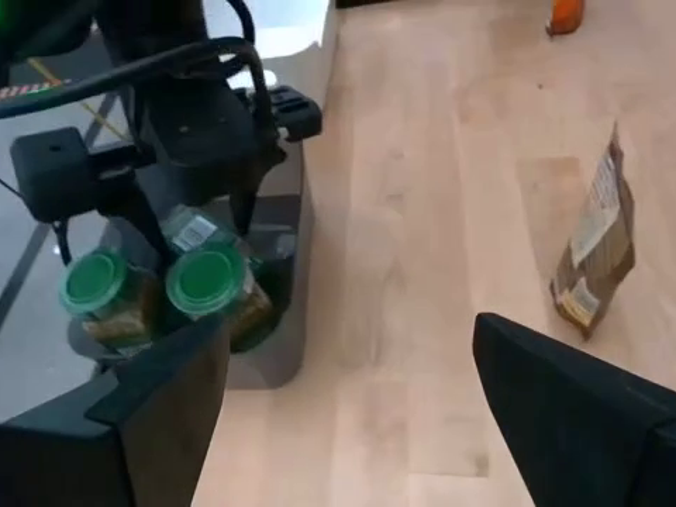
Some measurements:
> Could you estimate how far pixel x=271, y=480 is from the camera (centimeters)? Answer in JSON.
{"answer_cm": 28}
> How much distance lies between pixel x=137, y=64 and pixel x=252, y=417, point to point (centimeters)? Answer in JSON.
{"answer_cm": 23}
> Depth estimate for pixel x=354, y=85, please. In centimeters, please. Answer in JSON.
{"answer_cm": 49}
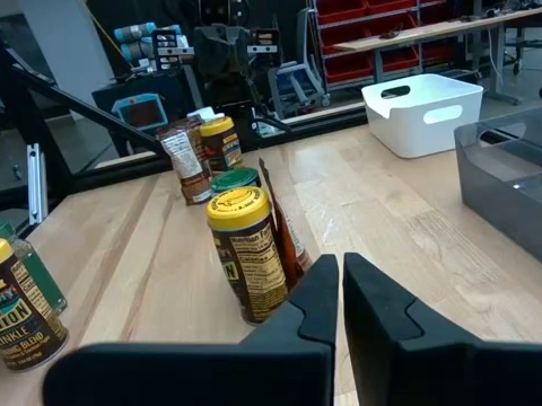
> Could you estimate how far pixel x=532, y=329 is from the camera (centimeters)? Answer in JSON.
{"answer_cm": 24}
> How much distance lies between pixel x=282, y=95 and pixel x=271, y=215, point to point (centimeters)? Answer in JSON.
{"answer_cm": 276}
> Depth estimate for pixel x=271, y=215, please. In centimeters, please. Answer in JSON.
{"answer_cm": 28}
